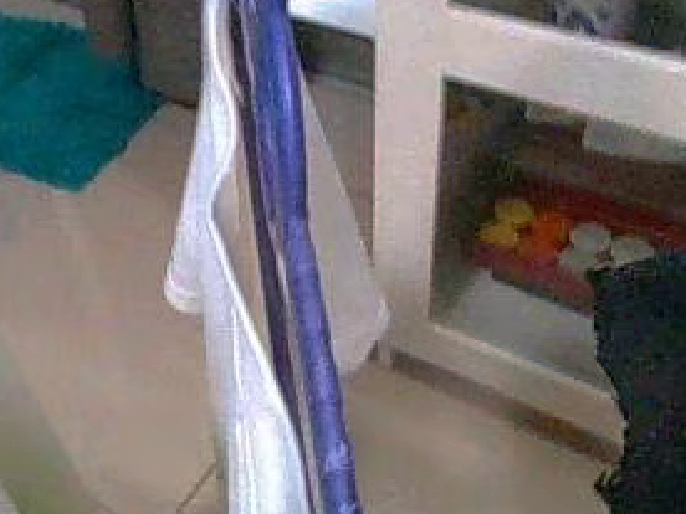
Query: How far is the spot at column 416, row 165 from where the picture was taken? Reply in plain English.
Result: About 90.3 cm from the camera.
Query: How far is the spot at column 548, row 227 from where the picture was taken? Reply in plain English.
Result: About 105.0 cm from the camera.
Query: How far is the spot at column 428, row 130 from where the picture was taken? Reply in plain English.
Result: About 87.3 cm from the camera.
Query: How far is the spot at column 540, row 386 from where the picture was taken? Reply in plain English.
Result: About 99.9 cm from the camera.
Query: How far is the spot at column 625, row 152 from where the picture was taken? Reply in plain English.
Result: About 85.2 cm from the camera.
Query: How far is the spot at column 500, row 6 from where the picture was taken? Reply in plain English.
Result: About 77.9 cm from the camera.
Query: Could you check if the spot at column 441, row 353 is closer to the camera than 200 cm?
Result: Yes.
